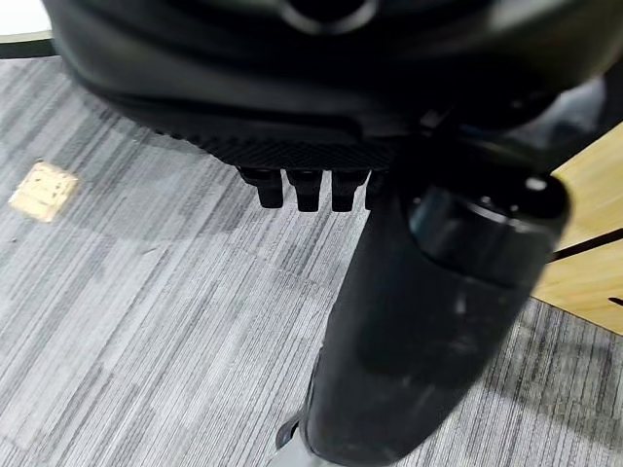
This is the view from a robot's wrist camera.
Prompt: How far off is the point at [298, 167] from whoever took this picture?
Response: About 78 millimeters

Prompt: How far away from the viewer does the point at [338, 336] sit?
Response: About 73 millimeters

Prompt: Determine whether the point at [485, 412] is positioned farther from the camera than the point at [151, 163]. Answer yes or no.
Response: No

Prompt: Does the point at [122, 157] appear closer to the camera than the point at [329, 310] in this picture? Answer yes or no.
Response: No

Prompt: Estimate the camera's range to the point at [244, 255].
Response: About 633 millimeters

